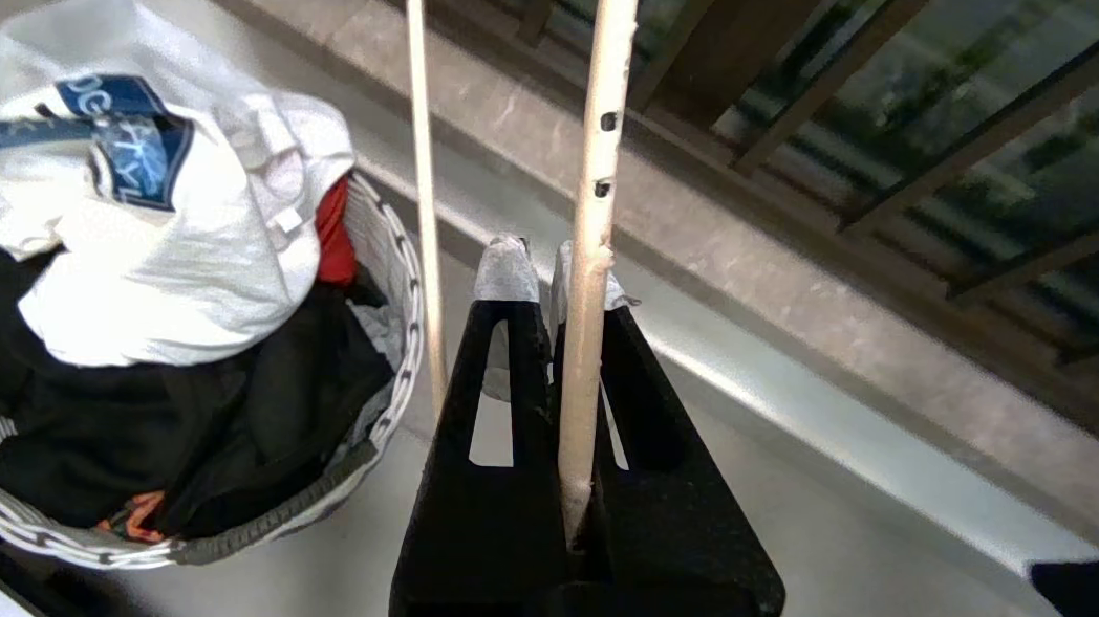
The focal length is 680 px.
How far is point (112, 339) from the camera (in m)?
0.446
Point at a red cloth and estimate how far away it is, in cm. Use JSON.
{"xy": [336, 244], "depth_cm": 57.4}
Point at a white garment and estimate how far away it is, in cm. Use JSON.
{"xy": [172, 176], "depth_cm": 38.1}
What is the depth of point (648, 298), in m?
0.797
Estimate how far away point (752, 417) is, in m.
0.853
